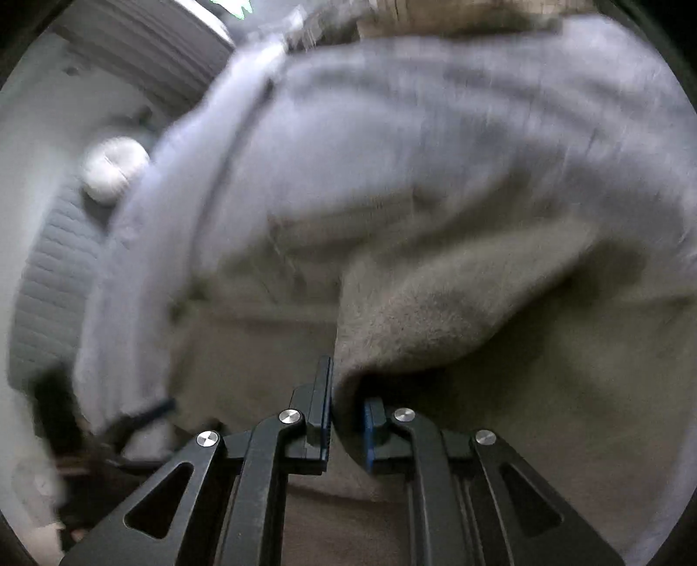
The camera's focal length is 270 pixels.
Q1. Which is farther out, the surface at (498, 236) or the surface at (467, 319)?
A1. The more distant is the surface at (498, 236).

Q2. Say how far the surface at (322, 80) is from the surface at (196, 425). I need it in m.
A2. Just about 0.449 meters.

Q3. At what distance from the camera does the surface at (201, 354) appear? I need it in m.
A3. The surface at (201, 354) sits about 0.251 meters away.

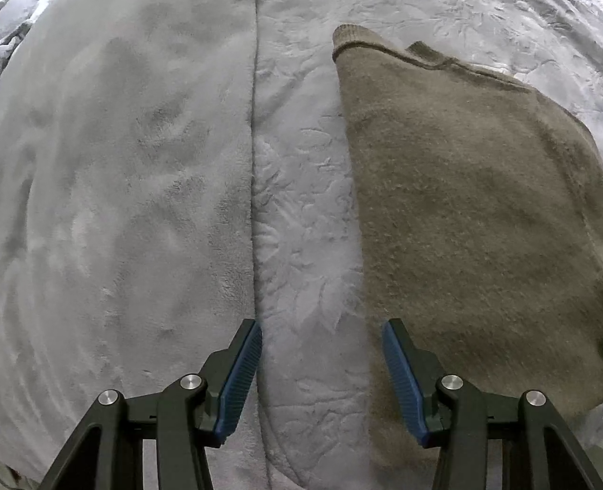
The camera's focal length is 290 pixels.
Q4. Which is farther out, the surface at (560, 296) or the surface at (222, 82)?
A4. The more distant is the surface at (222, 82).

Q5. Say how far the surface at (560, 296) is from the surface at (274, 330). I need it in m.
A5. Just about 0.193 meters.

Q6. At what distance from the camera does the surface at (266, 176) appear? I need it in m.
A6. The surface at (266, 176) sits about 0.201 meters away.

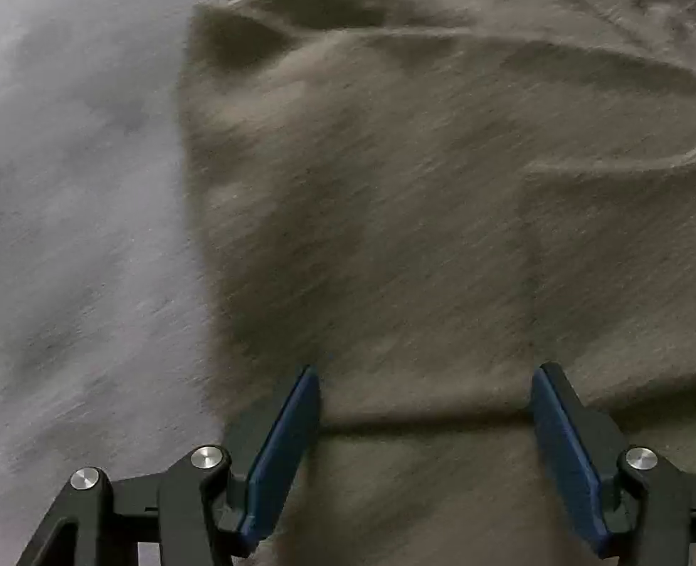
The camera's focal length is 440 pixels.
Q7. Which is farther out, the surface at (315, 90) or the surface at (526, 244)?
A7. The more distant is the surface at (315, 90).

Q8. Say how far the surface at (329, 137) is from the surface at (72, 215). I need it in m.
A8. Just about 0.108 meters.

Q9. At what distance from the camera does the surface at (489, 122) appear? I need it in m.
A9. The surface at (489, 122) sits about 0.138 meters away.

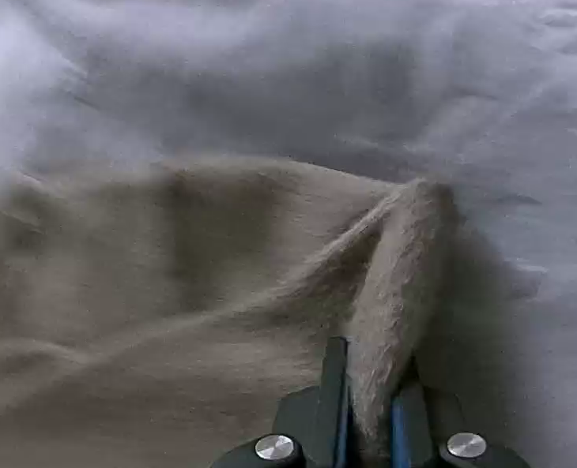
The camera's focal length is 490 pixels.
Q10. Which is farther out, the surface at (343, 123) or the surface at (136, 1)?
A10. The more distant is the surface at (136, 1).

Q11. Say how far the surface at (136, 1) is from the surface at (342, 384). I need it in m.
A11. Just about 0.205 meters.

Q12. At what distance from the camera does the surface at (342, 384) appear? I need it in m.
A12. The surface at (342, 384) sits about 0.097 meters away.

